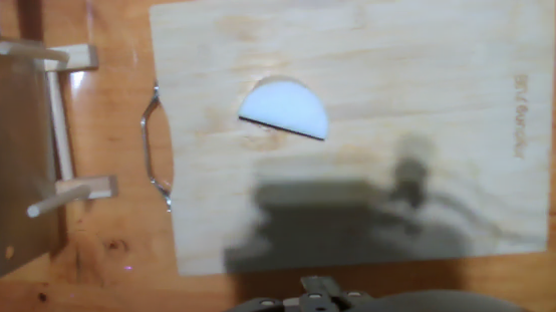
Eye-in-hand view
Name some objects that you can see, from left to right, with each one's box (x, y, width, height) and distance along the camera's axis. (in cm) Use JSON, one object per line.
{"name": "wooden cutting board", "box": [151, 0, 403, 275], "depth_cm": 39.3}
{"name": "white half-round object", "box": [239, 80, 89, 59], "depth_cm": 36.1}

